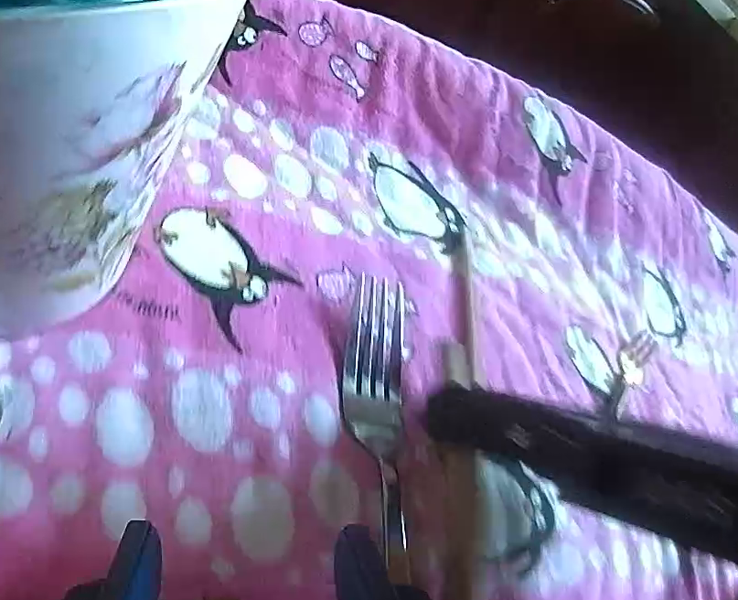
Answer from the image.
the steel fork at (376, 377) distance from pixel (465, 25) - 0.838 meters
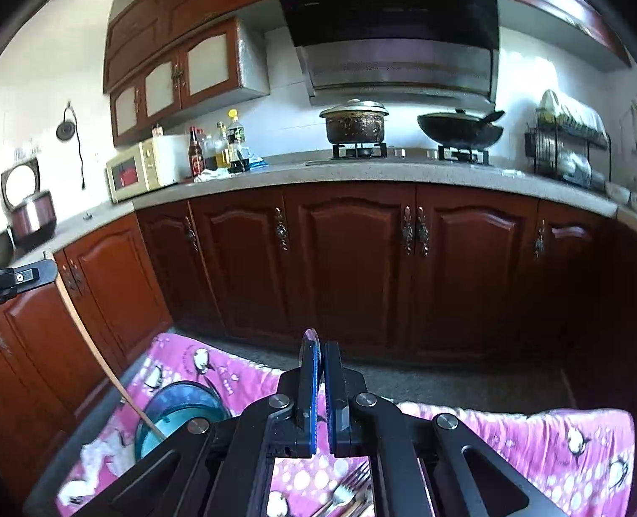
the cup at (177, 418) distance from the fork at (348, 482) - 0.208 meters
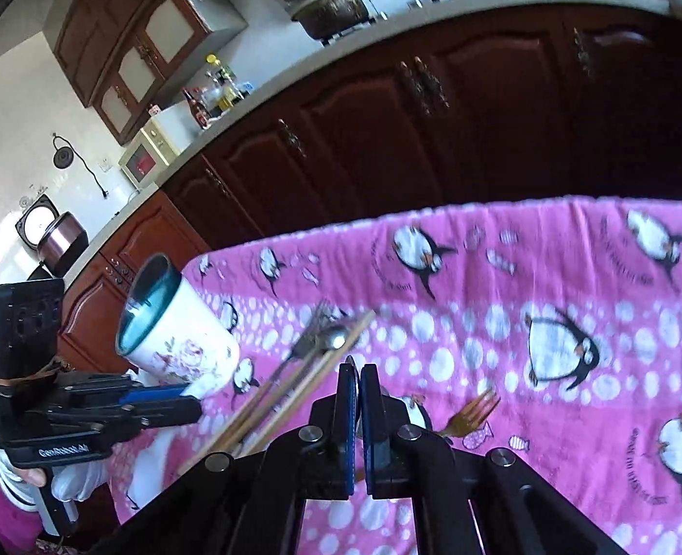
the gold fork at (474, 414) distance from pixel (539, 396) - 0.044 meters
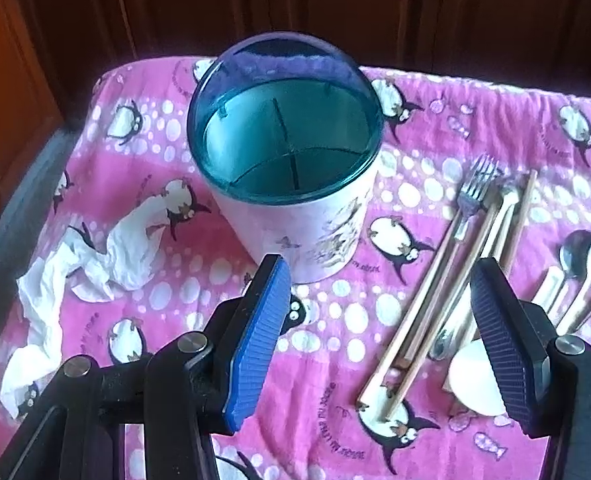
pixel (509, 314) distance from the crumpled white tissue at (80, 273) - 0.312 meters
